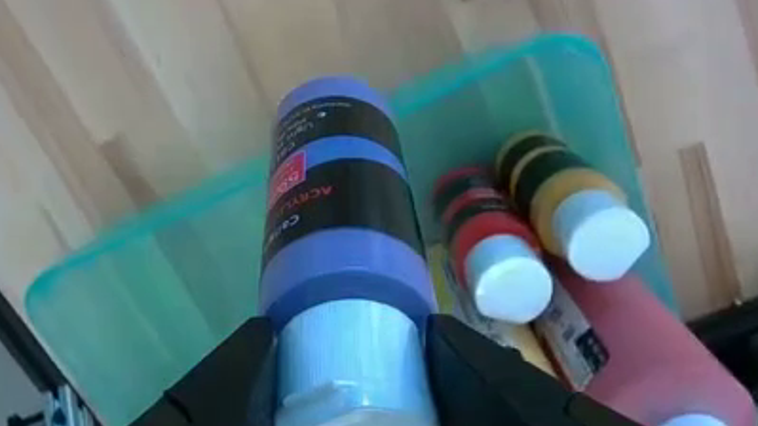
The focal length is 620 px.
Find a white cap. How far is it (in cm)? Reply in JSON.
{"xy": [508, 274], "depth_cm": 21.5}
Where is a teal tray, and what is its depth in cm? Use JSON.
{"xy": [149, 295], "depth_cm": 33.9}
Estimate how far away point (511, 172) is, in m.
0.267
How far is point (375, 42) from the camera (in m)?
0.280
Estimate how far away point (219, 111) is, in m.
0.297
